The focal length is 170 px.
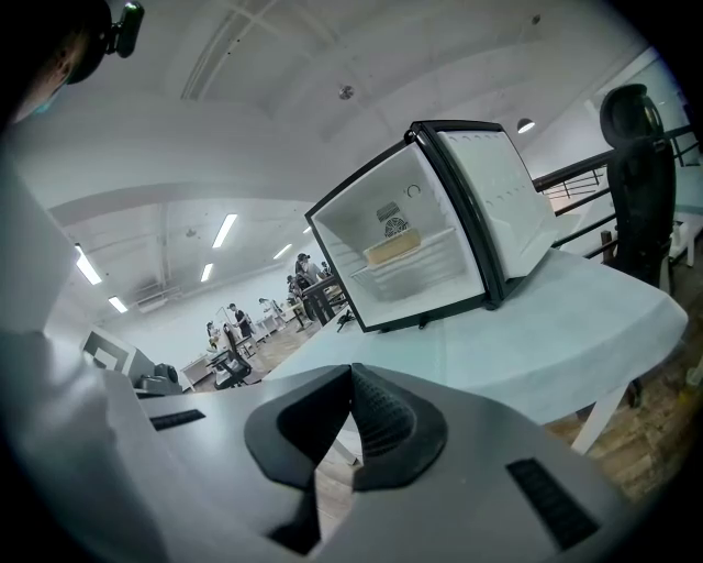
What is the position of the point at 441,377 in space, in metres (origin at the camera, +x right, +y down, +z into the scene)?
(0.161, 0.176, 0.258)

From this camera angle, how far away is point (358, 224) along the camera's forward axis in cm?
66.4

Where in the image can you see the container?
[393,250]

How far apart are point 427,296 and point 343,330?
42.6 centimetres

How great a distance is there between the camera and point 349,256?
604 mm

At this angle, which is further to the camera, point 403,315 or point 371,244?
point 371,244

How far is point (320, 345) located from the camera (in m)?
0.703

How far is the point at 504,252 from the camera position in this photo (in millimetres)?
284

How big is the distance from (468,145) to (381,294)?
58.2 centimetres

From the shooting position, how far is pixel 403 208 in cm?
56.5

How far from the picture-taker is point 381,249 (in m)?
0.433

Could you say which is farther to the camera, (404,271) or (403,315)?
(404,271)

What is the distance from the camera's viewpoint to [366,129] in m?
2.098

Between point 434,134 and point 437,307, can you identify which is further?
point 437,307

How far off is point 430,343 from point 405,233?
0.278 m

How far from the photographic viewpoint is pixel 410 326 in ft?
1.595

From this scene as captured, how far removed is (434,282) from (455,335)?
28.8 cm

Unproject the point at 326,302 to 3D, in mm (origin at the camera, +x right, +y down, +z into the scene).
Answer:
(-246, 199, 1530)
